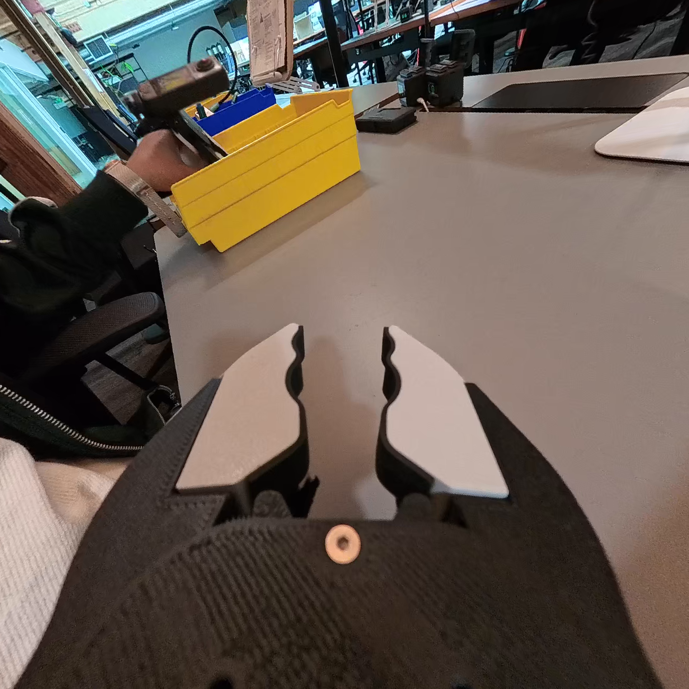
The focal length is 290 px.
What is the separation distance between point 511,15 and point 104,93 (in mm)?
6050

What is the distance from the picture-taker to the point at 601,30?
1.253 m

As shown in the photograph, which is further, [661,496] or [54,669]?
[661,496]

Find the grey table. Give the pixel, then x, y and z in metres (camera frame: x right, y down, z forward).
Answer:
(484, 261), at (0.123, -0.073, 0.253)

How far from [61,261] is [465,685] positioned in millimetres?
525

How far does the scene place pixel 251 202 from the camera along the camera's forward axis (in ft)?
1.347

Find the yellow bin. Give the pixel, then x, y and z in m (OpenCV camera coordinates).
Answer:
(268, 179), at (-0.106, -0.231, 0.404)

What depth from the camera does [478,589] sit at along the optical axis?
1.79 inches

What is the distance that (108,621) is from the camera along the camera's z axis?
1.63 inches

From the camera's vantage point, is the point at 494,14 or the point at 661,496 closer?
the point at 661,496

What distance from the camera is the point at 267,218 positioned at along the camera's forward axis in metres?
0.438

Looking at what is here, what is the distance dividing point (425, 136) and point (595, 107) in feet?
0.735

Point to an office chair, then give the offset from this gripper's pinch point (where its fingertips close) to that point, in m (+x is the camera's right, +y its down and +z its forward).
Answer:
(97, 335), offset (-0.286, -0.003, 0.189)

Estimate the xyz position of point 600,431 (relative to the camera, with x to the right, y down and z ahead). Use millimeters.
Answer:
(131, 45, 147)

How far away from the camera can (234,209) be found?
15.87 inches

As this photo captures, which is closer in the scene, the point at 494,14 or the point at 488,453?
the point at 488,453

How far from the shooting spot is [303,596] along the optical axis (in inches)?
1.74

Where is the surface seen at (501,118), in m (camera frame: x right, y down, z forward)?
(0.239, -0.343, 0.440)

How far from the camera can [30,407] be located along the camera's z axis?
24.9 cm

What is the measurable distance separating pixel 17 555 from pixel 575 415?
0.324 m
